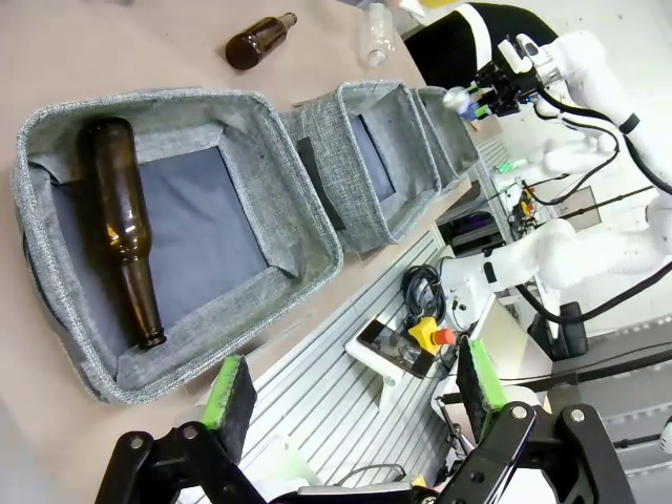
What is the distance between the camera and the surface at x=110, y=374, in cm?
~26.0 cm

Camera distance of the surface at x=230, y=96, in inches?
~13.9 in

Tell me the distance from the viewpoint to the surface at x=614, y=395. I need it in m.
~2.497 m

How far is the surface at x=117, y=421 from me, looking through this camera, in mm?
~261 mm

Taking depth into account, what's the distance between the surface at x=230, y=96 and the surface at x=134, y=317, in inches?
~9.2 in

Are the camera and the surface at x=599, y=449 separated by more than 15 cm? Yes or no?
no

